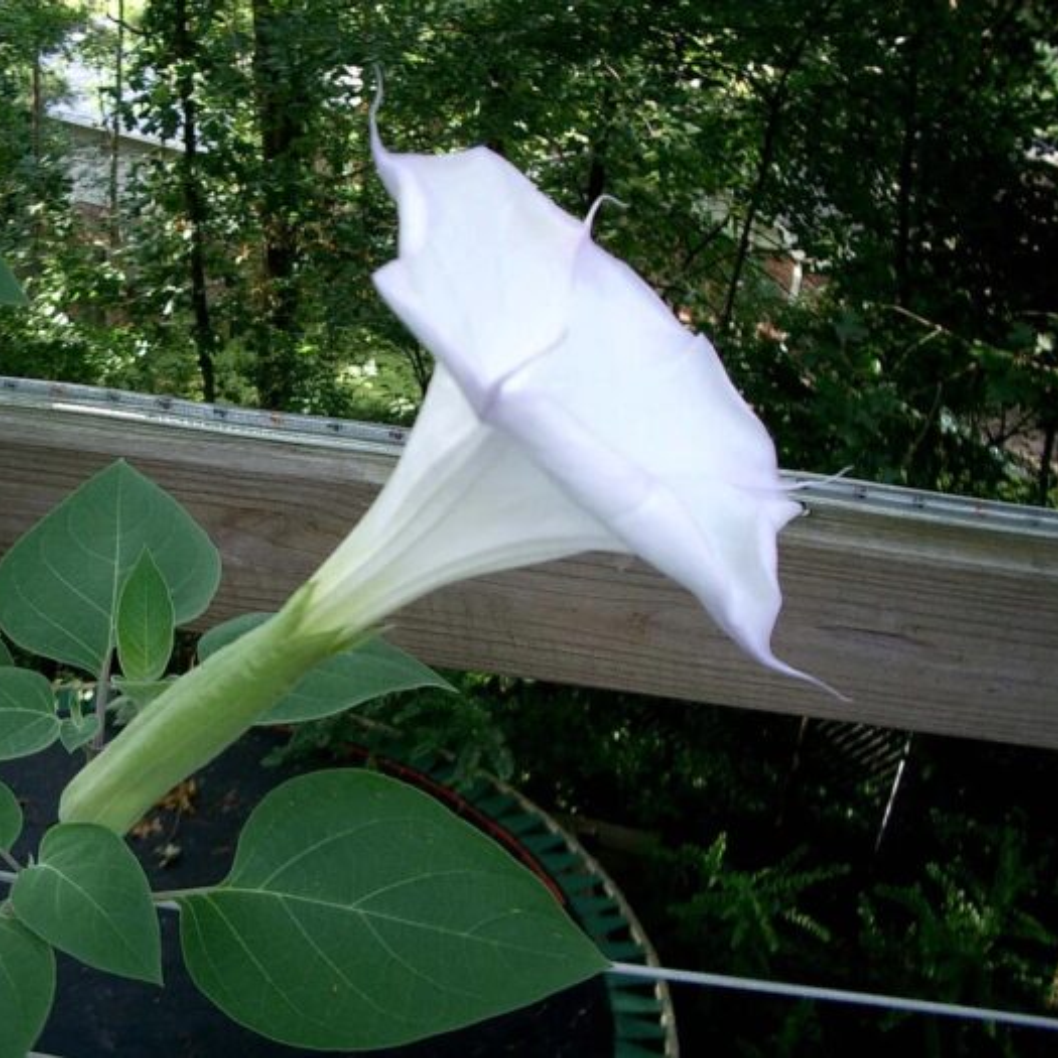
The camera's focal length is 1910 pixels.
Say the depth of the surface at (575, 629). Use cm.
76.7cm

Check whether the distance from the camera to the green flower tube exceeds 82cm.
no

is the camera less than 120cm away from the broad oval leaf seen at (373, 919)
yes

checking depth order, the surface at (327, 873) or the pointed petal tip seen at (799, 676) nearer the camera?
the pointed petal tip seen at (799, 676)

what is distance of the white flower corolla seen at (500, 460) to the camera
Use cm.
42.2cm

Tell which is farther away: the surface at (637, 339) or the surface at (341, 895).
the surface at (341, 895)

